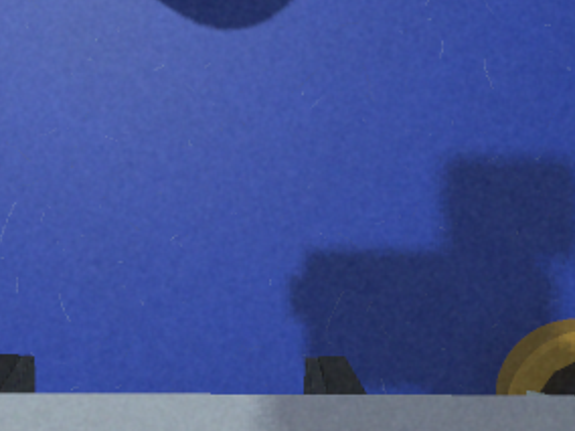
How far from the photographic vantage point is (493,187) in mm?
449

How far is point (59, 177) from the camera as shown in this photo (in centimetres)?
42.4

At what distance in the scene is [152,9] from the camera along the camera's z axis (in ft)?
1.333

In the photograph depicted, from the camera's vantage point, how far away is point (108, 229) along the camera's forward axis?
0.434m

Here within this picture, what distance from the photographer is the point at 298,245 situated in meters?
0.447

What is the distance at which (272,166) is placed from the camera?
0.434m

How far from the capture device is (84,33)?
15.98 inches

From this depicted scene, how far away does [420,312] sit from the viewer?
46.3 centimetres

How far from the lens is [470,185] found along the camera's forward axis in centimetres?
44.8
